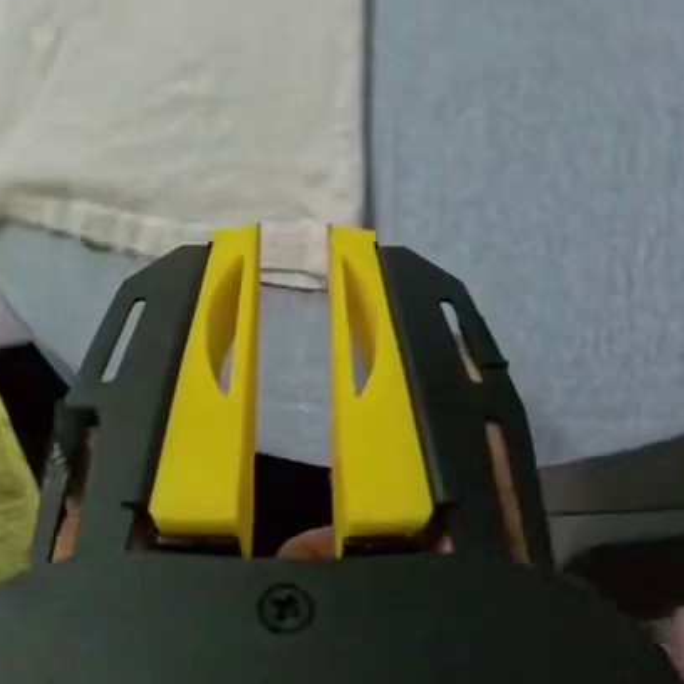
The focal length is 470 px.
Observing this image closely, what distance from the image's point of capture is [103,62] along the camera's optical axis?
0.449 meters

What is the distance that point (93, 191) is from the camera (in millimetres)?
472

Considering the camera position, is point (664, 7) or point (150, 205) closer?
point (664, 7)

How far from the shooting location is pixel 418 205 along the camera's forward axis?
1.086ft

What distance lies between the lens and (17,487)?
1.132ft

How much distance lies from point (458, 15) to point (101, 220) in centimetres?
42.3

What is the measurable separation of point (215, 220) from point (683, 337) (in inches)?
15.14

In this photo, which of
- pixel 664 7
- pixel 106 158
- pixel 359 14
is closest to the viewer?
pixel 664 7

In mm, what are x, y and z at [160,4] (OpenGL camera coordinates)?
(-201, 373, -405)

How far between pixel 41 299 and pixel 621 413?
0.656m

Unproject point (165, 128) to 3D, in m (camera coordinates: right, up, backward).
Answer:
(-0.180, 0.215, -0.419)

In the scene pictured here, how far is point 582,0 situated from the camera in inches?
10.17

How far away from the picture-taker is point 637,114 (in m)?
0.260

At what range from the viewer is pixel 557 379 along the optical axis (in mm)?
309

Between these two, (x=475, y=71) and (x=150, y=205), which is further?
(x=150, y=205)

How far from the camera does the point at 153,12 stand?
0.411 metres

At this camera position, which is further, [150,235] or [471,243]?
[150,235]

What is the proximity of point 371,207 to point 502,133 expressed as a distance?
0.112 meters

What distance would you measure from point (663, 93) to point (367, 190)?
0.230 m

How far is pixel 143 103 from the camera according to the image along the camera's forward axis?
0.428m

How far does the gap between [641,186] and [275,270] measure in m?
0.283

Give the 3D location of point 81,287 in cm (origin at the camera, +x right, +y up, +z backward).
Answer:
(-31.4, 5.8, -50.7)

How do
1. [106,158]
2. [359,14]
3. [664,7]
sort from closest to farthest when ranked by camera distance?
[664,7] → [359,14] → [106,158]
